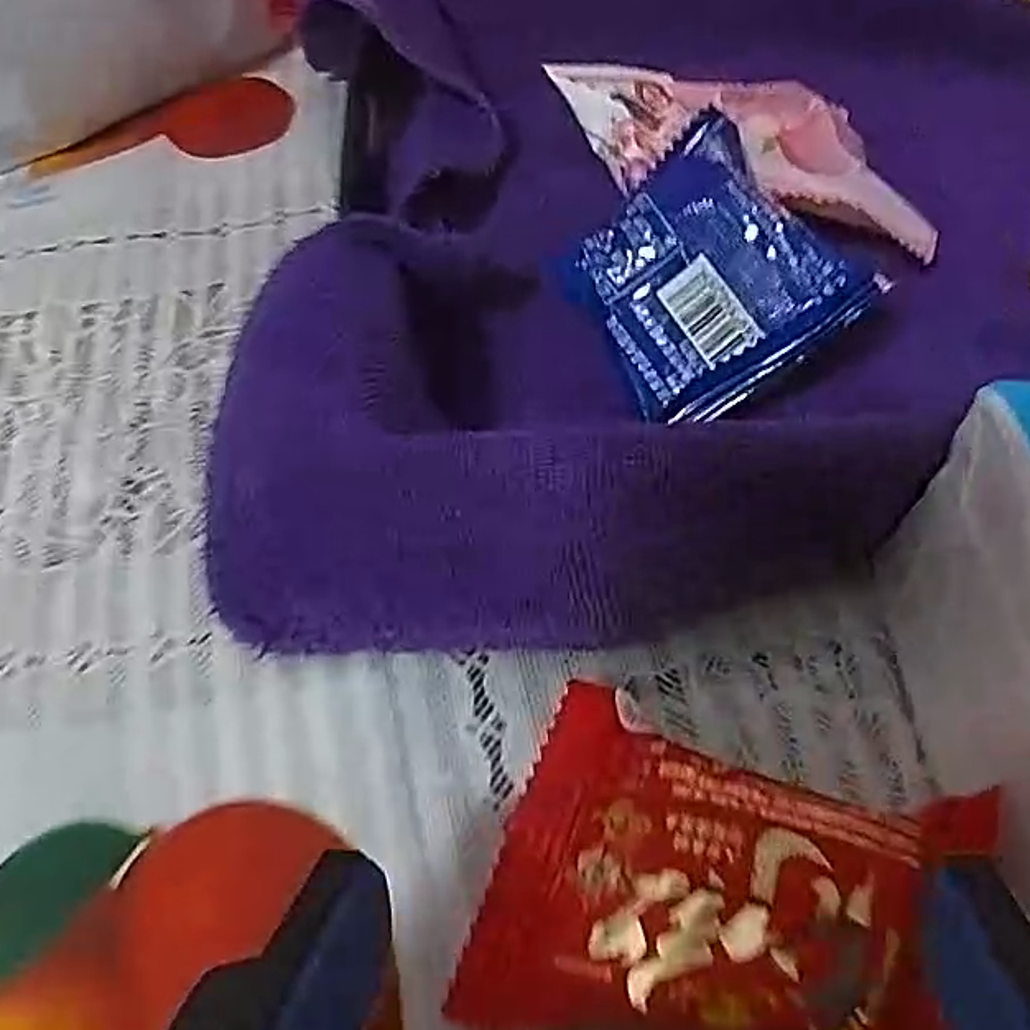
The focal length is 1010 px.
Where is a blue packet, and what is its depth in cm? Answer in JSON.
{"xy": [705, 280], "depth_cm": 18.8}
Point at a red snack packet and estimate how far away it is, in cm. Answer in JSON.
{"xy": [677, 895], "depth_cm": 13.1}
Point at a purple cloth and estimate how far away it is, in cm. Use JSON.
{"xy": [440, 466], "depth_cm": 14.4}
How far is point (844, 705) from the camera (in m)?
0.172
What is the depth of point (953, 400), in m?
0.211
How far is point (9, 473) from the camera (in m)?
0.176
